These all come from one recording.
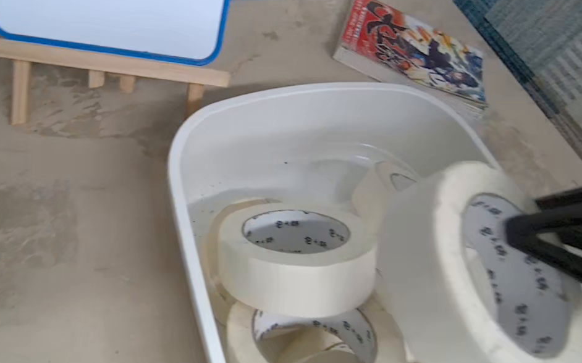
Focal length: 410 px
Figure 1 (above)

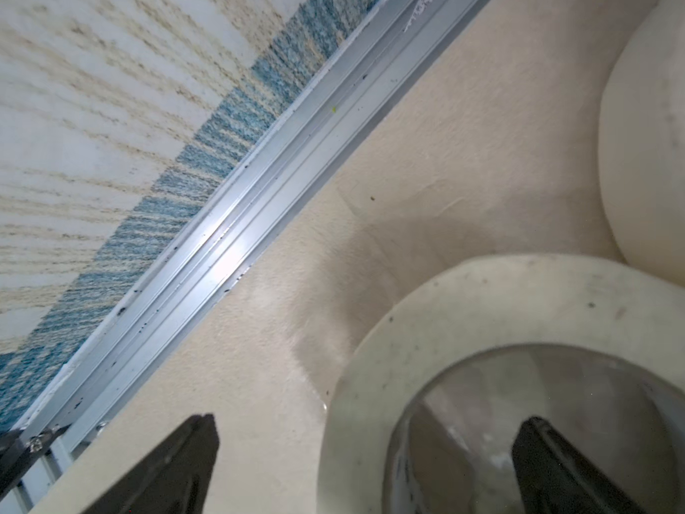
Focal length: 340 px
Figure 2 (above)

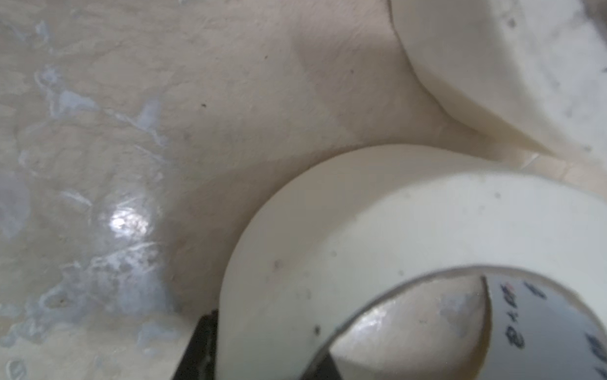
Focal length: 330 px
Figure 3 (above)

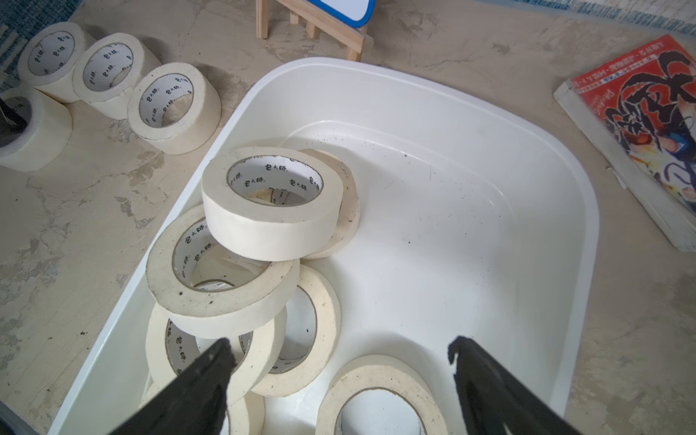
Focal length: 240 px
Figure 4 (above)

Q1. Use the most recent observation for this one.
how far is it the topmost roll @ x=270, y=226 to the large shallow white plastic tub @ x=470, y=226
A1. 226 mm.

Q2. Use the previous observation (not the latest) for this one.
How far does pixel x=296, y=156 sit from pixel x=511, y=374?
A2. 90 mm.

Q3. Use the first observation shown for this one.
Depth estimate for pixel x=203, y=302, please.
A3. 268 mm.

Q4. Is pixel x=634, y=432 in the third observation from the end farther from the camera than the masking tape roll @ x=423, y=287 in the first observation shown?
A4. No.

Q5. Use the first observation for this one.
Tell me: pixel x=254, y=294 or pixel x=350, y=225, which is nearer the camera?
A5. Pixel x=254, y=294.

